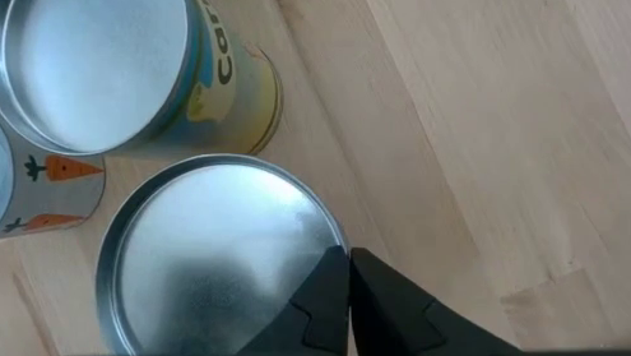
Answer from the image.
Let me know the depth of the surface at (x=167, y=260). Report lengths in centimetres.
12.8 centimetres
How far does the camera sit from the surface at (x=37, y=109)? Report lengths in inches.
5.0 inches
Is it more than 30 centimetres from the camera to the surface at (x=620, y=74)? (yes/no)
no
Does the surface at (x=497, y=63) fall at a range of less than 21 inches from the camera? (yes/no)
yes
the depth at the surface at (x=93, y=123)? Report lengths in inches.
4.8 inches
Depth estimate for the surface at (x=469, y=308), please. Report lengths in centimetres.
23.5 centimetres
